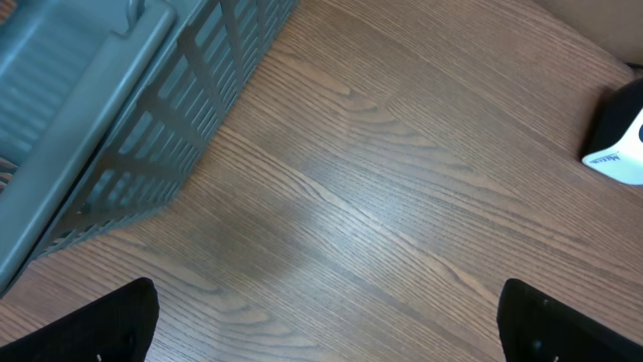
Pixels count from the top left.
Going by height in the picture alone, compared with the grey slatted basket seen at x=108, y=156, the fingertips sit lower.
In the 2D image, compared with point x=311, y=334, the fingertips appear higher.
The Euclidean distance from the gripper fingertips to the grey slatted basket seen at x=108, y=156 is 12.6 cm.
